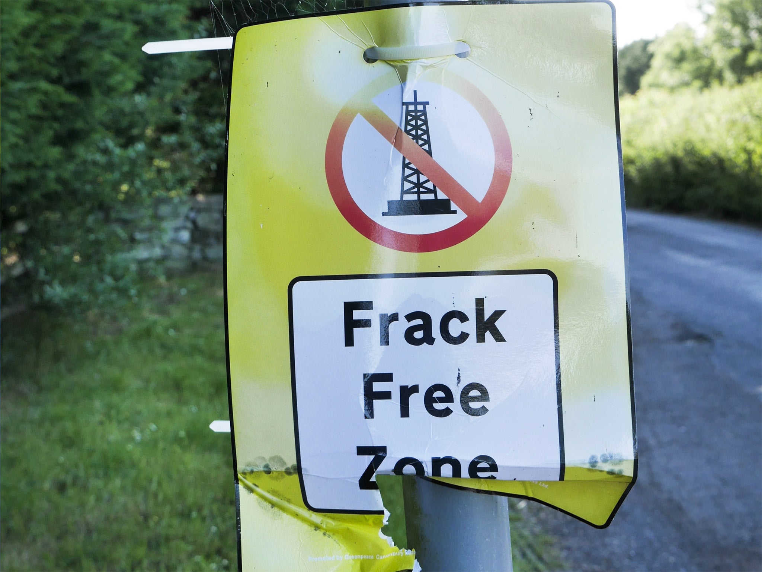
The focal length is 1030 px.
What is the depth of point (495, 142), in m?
0.773
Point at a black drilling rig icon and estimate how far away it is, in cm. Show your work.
Pixel: (413, 177)
Endpoints: (415, 90), (419, 213)
Apparent size = √((419 - 415)² + (213 - 90)²) = 123 px
Real size ≈ 9.3 cm
Distance from the camera = focal length × real size / apparent size = 1030 × 9.3 / 123 = 77.9 cm
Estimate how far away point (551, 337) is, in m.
0.770
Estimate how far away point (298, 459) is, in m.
0.789
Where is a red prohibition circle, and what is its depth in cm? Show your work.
Pixel: (439, 235)
Endpoints: (325, 171), (511, 168)
Apparent size = √((511 - 325)² + (171 - 168)²) = 186 px
Real size ≈ 14.0 cm
Distance from the camera = focal length × real size / apparent size = 1030 × 14.0 / 186 = 77.5 cm
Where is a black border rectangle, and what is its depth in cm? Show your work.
Pixel: (423, 275)
Endpoints: (293, 392), (558, 319)
Apparent size = √((558 - 293)² + (392 - 319)²) = 275 px
Real size ≈ 20.5 cm
Distance from the camera = focal length × real size / apparent size = 1030 × 20.5 / 275 = 76.8 cm
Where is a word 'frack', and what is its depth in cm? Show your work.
Pixel: (421, 324)
Endpoints: (343, 323), (499, 330)
Apparent size = √((499 - 343)² + (330 - 323)²) = 156 px
Real size ≈ 11.8 cm
Distance from the camera = focal length × real size / apparent size = 1030 × 11.8 / 156 = 77.9 cm
